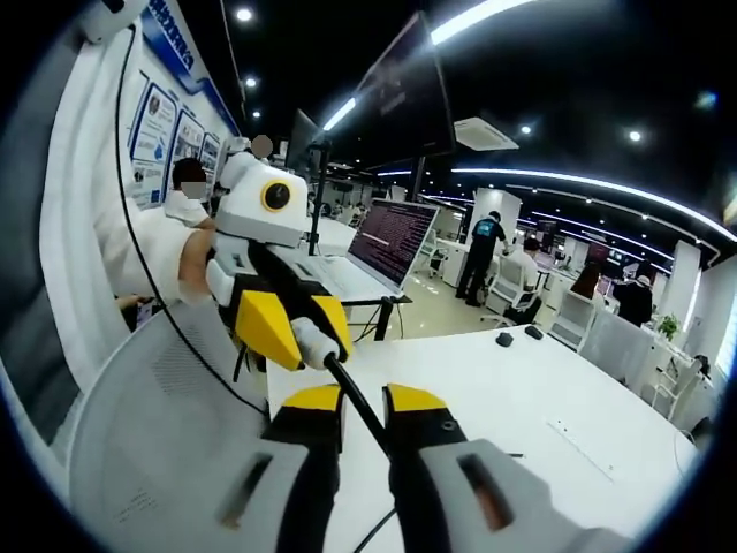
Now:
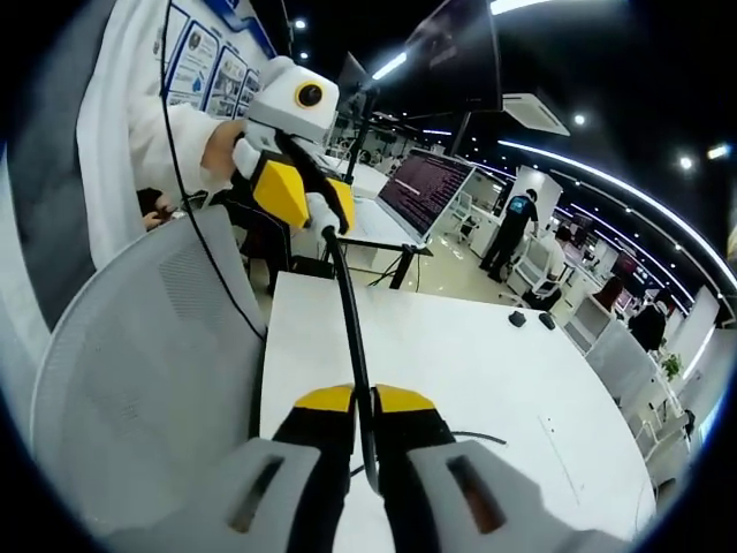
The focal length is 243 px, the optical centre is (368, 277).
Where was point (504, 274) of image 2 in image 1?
[482, 298]
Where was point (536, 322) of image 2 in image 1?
[523, 336]
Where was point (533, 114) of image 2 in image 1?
[481, 136]
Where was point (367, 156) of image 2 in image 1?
[327, 208]
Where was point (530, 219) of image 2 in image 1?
[498, 239]
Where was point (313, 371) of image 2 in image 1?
hidden
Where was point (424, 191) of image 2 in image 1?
[393, 241]
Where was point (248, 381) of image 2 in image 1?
hidden
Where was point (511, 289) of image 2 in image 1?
[491, 310]
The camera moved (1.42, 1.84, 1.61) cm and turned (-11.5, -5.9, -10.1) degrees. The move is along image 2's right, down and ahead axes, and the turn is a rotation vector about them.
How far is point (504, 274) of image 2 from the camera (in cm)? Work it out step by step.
Same point in image 1: (482, 298)
Lens distortion: too large to triangulate
Depth by eye: about 325.0 cm
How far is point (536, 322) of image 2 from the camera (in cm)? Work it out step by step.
Same point in image 1: (523, 336)
Lens distortion: too large to triangulate
Depth by eye: about 82.3 cm
